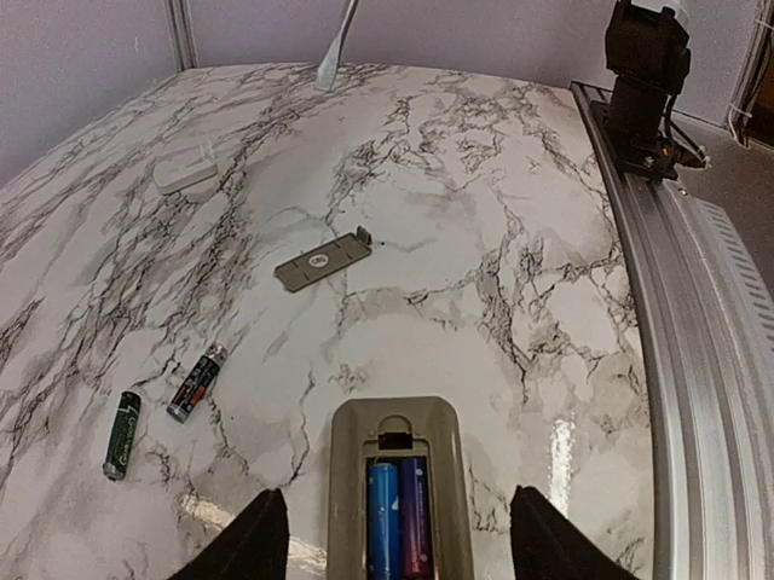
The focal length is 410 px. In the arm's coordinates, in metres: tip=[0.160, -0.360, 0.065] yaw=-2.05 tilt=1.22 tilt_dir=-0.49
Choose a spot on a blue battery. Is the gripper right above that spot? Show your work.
Blue battery: at (382, 474)
Spot straight below the gripper: (397, 537)
Error right in the picture ≈ -0.005 m
Error up in the picture ≈ 0.022 m
Picture right, in the arm's axes = (cos(yaw), sin(yaw)) = (cos(-2.05), sin(-2.05)) = (-0.461, -0.887)
Picture up, in the arm's axes = (-sin(yaw), cos(yaw)) = (0.887, -0.461)
Move = error right · picture right + error up · picture up = -0.005 · (-0.461, -0.887) + 0.022 · (0.887, -0.461) = (0.022, -0.006) m
Goal = tip + move = (0.160, -0.360) + (0.022, -0.006) = (0.182, -0.366) m
Length of the move = √(0.022² + (-0.006)²) = 0.023 m
Lined up (within 0.02 m)? 0.023 ≥ 0.02, so no
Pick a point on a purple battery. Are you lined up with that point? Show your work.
Purple battery: at (415, 506)
Spot straight below the gripper: (397, 537)
Error right in the picture ≈ 0.006 m
Error up in the picture ≈ 0.011 m
Picture right, in the arm's axes = (cos(yaw), sin(yaw)) = (cos(-2.05), sin(-2.05)) = (-0.461, -0.887)
Picture up, in the arm's axes = (-sin(yaw), cos(yaw)) = (0.887, -0.461)
Move = error right · picture right + error up · picture up = 0.006 · (-0.461, -0.887) + 0.011 · (0.887, -0.461) = (0.007, -0.010) m
Goal = tip + move = (0.160, -0.360) + (0.007, -0.010) = (0.167, -0.370) m
Length of the move = √(0.007² + (-0.010)²) = 0.012 m
Lined up (within 0.02 m)? 0.012 < 0.02, so yes
